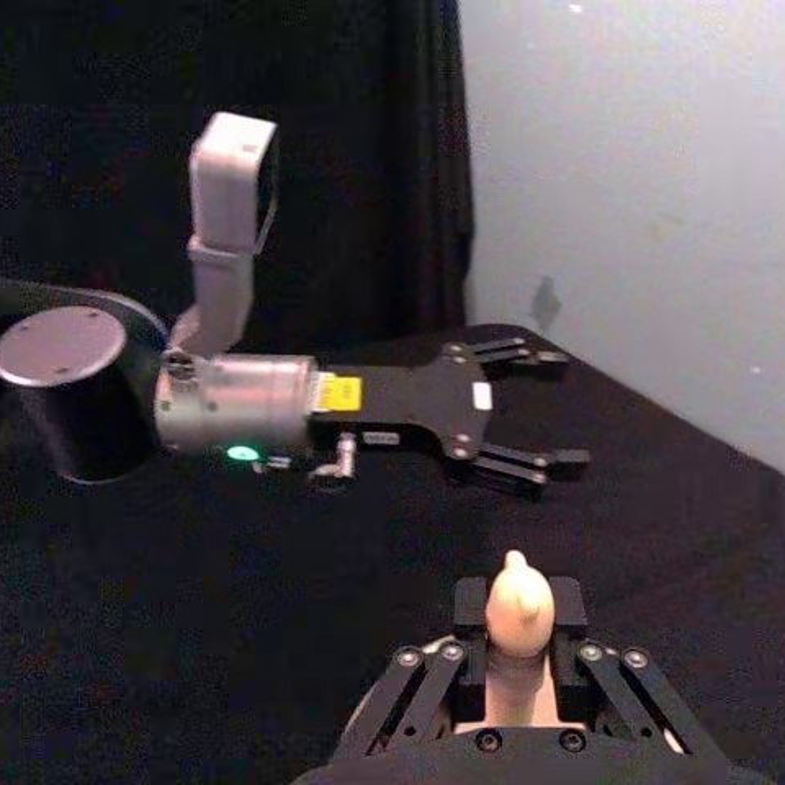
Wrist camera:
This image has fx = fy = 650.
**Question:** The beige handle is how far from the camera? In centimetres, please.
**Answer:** 14.0 cm

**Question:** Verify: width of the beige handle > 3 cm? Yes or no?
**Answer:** no

